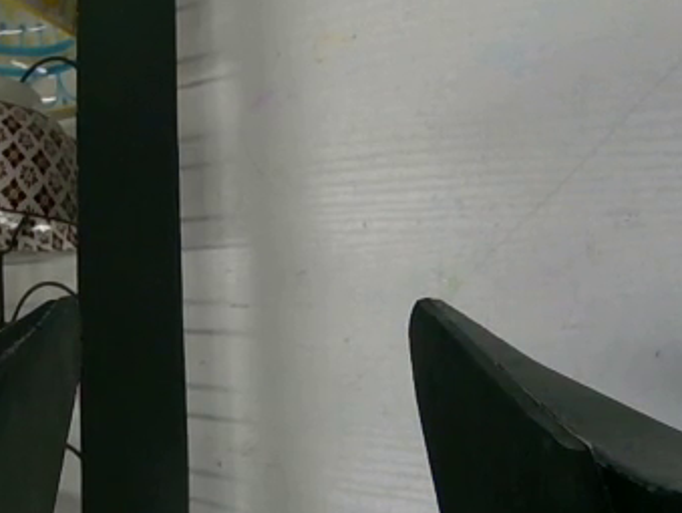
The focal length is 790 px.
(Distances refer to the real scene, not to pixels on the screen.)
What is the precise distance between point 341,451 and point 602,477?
8.86 inches

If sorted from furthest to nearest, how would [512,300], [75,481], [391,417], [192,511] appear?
1. [75,481]
2. [192,511]
3. [391,417]
4. [512,300]

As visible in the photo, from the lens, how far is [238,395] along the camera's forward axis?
0.318 metres

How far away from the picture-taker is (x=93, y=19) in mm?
268

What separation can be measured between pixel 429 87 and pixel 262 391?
0.132 metres

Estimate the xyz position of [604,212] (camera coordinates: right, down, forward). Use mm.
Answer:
(76, -13, 241)

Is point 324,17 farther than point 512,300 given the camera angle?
Yes

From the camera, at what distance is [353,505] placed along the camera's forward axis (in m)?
0.288

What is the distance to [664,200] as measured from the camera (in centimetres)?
23.2

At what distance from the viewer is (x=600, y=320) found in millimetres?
242

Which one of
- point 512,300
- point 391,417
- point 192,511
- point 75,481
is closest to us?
point 512,300

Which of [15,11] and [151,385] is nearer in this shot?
[151,385]

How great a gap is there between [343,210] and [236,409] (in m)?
0.093

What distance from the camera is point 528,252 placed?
253 millimetres

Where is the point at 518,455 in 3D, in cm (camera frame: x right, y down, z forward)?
(2.0, 2.3, 9.4)

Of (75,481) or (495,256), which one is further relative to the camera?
(75,481)

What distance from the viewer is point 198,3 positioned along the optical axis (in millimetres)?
331

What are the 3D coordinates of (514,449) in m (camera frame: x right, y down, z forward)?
(0.020, 0.022, 0.095)

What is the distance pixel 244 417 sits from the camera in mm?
315

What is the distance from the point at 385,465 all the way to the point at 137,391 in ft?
0.295

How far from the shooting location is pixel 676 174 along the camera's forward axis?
0.231 m

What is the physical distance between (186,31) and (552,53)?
0.528ft

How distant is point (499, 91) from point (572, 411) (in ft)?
0.591
